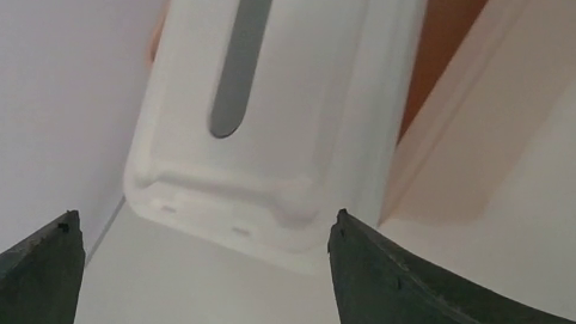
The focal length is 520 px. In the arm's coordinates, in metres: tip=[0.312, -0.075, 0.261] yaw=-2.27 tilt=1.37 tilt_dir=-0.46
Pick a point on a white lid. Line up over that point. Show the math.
White lid: pixel (262, 150)
Going straight down, the gripper lands at: (533, 289)
Gap right in the picture ≈ -0.069 m
Gap up in the picture ≈ 0.069 m
Picture right, in the arm's axes = (cos(yaw), sin(yaw)) = (cos(-2.27), sin(-2.27)) = (-0.644, -0.765)
Picture up, in the arm's axes = (-sin(yaw), cos(yaw)) = (0.765, -0.644)
Move = gap right × picture right + gap up × picture up = -0.069 × (-0.644, -0.765) + 0.069 × (0.765, -0.644) = (0.097, 0.008) m
New position = tip + move = (0.312, -0.075) + (0.097, 0.008) = (0.409, -0.067) m
Length of the move = √(0.097² + 0.008²) = 0.097 m
Already lined up (within 0.02 m)? 0.097 ≥ 0.02, so no
